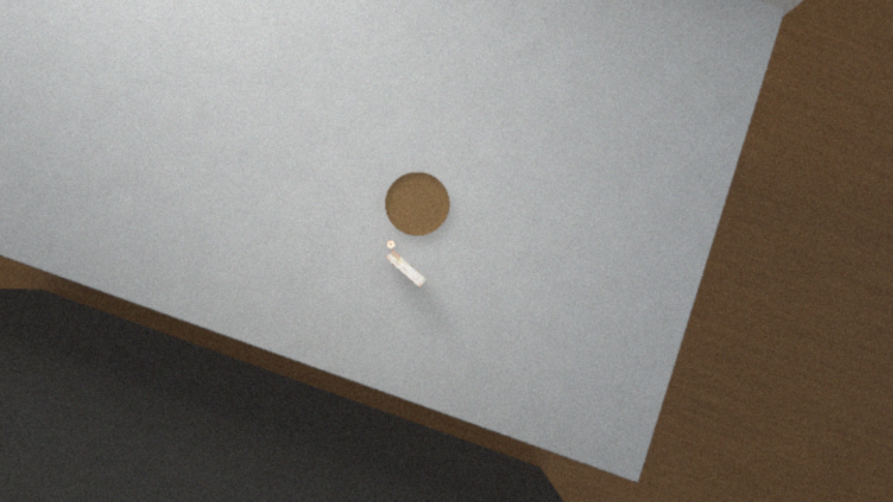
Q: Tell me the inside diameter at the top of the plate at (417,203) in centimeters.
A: 14.2 centimeters
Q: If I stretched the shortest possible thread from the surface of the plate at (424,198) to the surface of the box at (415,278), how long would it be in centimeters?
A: 4.7 centimeters
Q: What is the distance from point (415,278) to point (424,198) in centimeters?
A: 19.3 centimeters
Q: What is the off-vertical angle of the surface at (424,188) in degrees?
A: 90 deg
